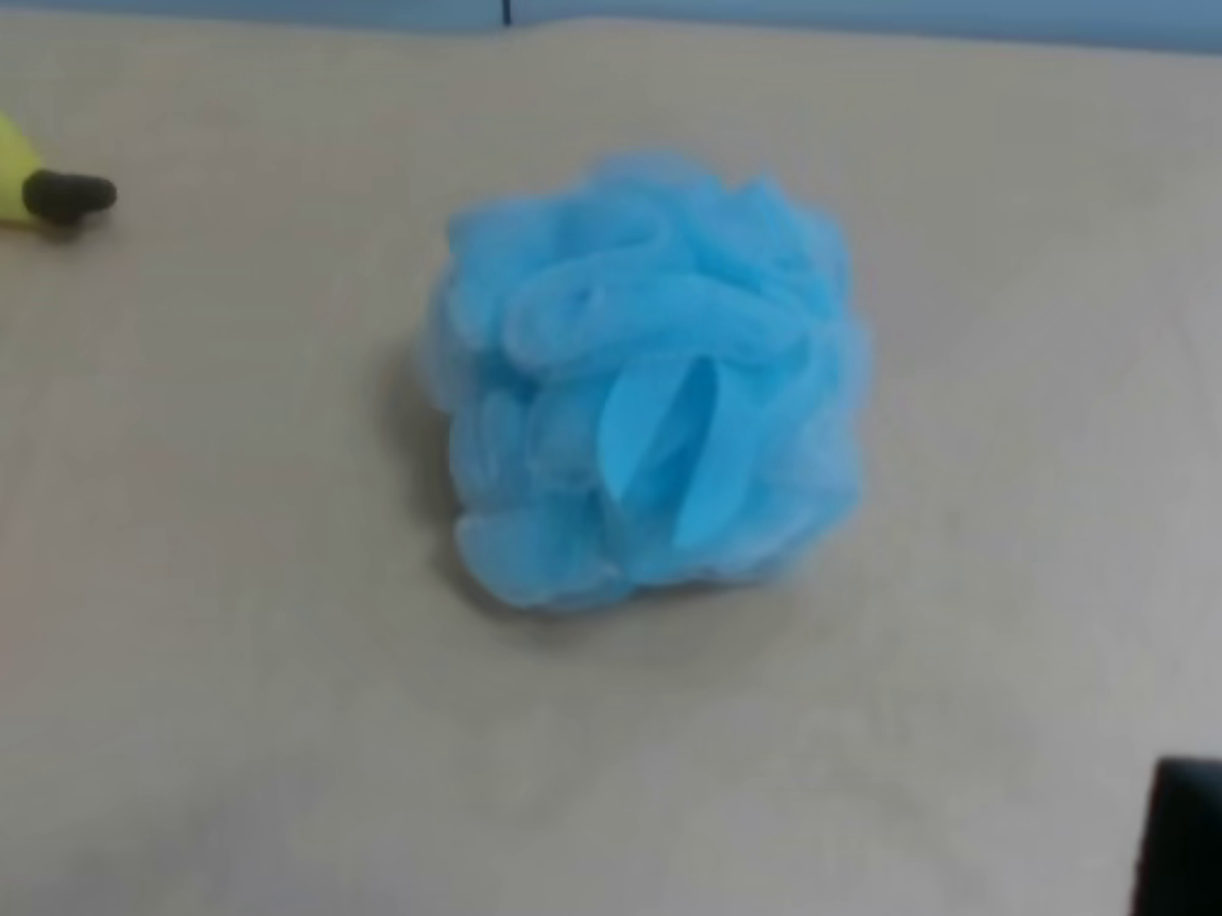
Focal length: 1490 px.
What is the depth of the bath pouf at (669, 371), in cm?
43.5
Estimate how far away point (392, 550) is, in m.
0.477
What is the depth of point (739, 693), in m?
0.446
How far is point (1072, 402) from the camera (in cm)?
51.5
